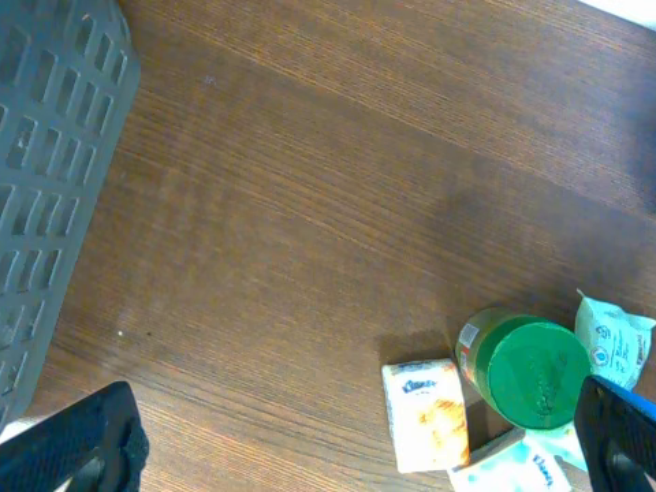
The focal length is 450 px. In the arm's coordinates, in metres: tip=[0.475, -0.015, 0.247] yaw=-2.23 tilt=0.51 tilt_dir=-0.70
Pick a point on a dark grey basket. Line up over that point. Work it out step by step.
Dark grey basket: at (33, 73)
Where the gripper would land: (350, 308)
Offset right in the picture ≈ -0.167 m
Offset up in the picture ≈ 0.129 m
Picture right, in the arm's axes = (cos(yaw), sin(yaw)) = (cos(-2.23), sin(-2.23)) = (-0.612, -0.790)
Picture up, in the arm's axes = (-sin(yaw), cos(yaw)) = (0.790, -0.612)
Move = offset right × picture right + offset up × picture up = -0.167 × (-0.612, -0.790) + 0.129 × (0.790, -0.612) = (0.204, 0.053) m
Target = tip + move = (0.475, -0.015) + (0.204, 0.053) = (0.679, 0.038) m
Distance to move = √(0.204² + 0.053²) = 0.211 m
Lined up before moving (within 0.02 m)? 0.211 ≥ 0.02, so no
